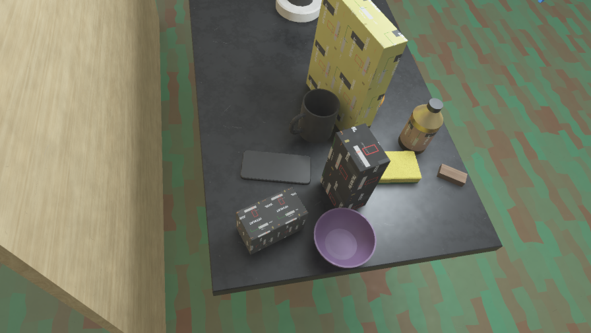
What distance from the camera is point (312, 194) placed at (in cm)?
84.6

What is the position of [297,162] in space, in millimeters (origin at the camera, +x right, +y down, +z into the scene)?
(4, -9, 876)

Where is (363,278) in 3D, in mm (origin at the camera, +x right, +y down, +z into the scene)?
(250, 414, 1475)

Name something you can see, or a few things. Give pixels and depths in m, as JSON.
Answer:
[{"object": "block", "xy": [452, 175], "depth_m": 0.893}, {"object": "box", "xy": [353, 167], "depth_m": 0.696}, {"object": "bottle", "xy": [421, 127], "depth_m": 0.853}, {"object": "bowl", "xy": [345, 238], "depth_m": 0.797}]

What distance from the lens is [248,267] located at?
0.748 meters

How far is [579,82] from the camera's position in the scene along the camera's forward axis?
2.198m

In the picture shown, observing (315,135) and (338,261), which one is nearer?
(338,261)

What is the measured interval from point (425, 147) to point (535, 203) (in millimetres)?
1131

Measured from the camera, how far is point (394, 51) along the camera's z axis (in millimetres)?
717

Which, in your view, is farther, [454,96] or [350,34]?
[454,96]

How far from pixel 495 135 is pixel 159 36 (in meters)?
1.728

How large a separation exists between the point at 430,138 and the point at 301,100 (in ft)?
1.044

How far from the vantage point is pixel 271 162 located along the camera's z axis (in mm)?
867

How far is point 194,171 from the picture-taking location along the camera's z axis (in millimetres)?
1635

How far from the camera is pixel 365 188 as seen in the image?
2.488ft

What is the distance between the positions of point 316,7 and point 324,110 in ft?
1.221

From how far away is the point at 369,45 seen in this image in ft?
2.385

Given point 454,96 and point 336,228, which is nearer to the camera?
point 336,228
